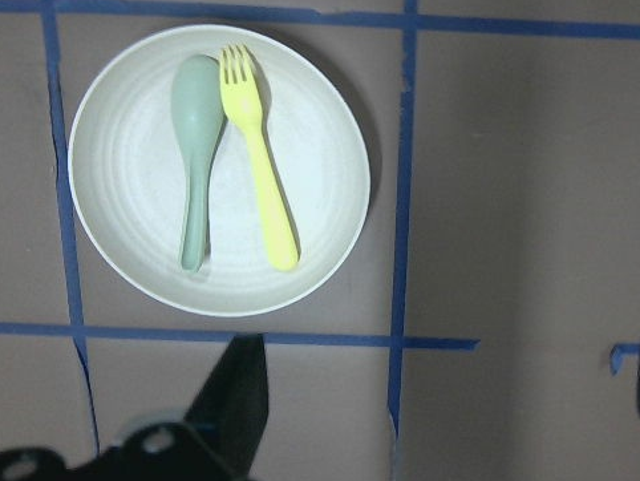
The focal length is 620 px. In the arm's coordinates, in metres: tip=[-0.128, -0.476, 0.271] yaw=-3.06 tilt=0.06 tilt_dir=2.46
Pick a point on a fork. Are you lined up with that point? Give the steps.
Fork: pixel (240, 95)
Where the gripper would land: (414, 151)
Offset right in the image: about -0.114 m
Offset up in the image: about 0.043 m
Image right, in the arm's axes = (cos(yaw), sin(yaw)) = (cos(-3.06), sin(-3.06)) = (-0.997, -0.082)
Image up, in the arm's axes = (-sin(yaw), cos(yaw)) = (0.082, -0.997)
Move = offset right * image right + offset up * image up = -0.114 * (-0.997, -0.082) + 0.043 * (0.082, -0.997) = (0.117, -0.034) m
Goal = tip + move = (-0.128, -0.476) + (0.117, -0.034) = (-0.011, -0.510) m
Distance to move = sqrt(0.117^2 + (-0.034)^2) = 0.122 m
Lined up (within 0.02 m)? 0.122 >= 0.02, so no
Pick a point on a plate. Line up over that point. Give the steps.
Plate: pixel (125, 165)
Where the gripper would land: (414, 151)
Offset right in the image: about -0.203 m
Offset up in the image: about -0.004 m
Image right, in the arm's axes = (cos(yaw), sin(yaw)) = (cos(-3.06), sin(-3.06)) = (-0.997, -0.082)
Image up, in the arm's axes = (-sin(yaw), cos(yaw)) = (0.082, -0.997)
Move = offset right * image right + offset up * image up = -0.203 * (-0.997, -0.082) + (-0.004) * (0.082, -0.997) = (0.202, 0.021) m
Goal = tip + move = (-0.128, -0.476) + (0.202, 0.021) = (0.074, -0.455) m
Distance to move = sqrt(0.202^2 + 0.021^2) = 0.203 m
Lined up before moving (within 0.02 m)? 0.203 >= 0.02, so no
